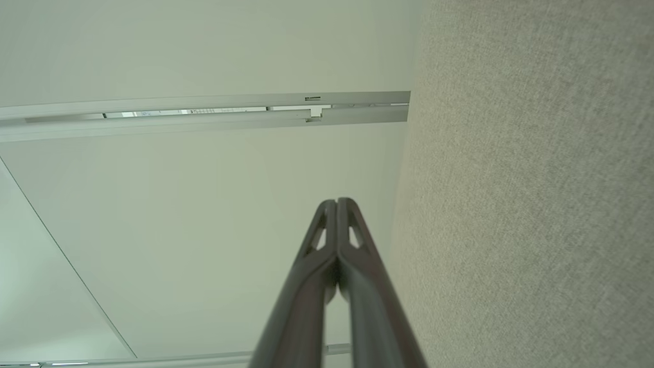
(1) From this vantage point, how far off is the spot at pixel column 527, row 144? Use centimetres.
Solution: The camera is 17.5 cm from the spot at pixel column 527, row 144.
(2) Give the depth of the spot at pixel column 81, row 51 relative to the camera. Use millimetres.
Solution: It's 628 mm away.
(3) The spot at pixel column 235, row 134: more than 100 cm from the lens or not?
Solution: Nope
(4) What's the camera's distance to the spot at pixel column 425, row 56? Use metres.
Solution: The depth is 0.337 m.
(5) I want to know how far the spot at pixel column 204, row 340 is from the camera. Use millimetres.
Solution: The depth is 1160 mm.
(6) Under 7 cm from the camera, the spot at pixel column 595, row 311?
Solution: Nope
